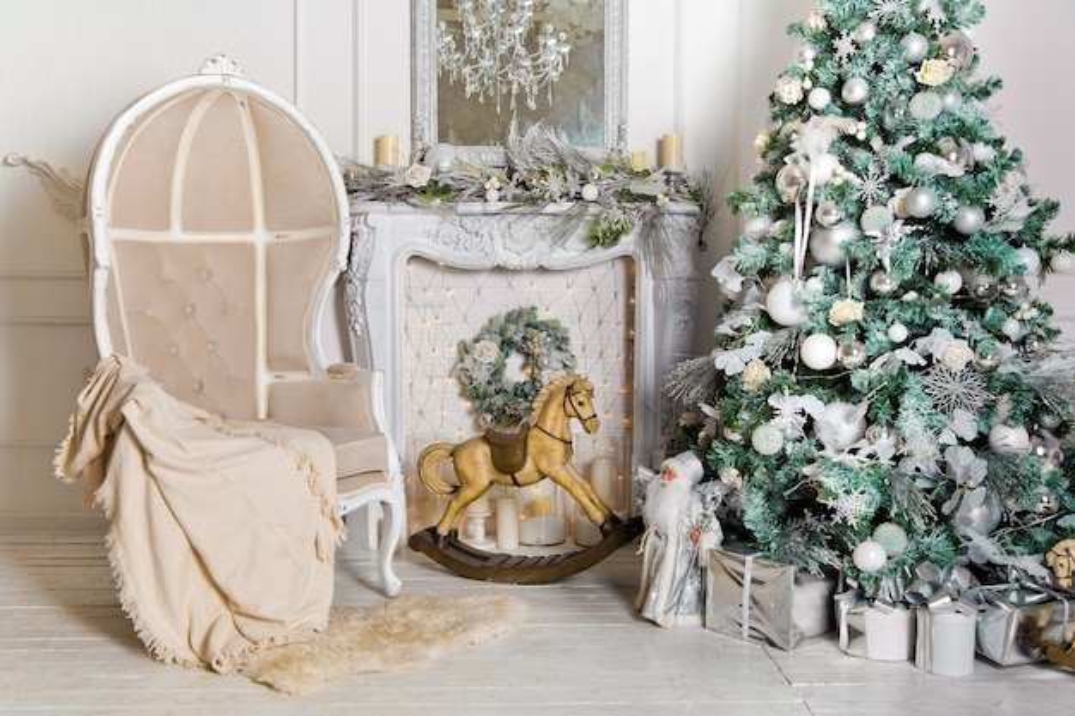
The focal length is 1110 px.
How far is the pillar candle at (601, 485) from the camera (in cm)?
421.9
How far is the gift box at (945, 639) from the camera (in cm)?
281.2
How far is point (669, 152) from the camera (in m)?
4.113
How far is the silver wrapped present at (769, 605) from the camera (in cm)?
305.3
